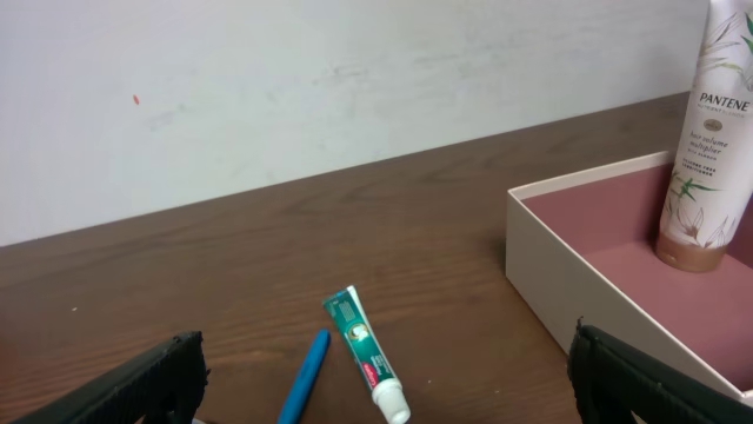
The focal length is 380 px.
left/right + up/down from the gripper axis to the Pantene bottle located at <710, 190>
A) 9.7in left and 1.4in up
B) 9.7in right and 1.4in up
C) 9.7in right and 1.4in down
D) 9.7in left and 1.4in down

C

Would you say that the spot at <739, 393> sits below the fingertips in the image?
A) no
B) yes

B

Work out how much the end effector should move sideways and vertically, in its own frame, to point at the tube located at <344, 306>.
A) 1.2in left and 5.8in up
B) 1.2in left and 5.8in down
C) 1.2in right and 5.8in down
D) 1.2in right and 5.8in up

B

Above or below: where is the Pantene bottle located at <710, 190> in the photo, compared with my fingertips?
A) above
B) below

A

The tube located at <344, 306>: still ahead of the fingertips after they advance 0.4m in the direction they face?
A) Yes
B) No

B

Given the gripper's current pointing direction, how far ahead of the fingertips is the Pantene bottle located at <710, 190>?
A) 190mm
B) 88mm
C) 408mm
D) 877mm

A

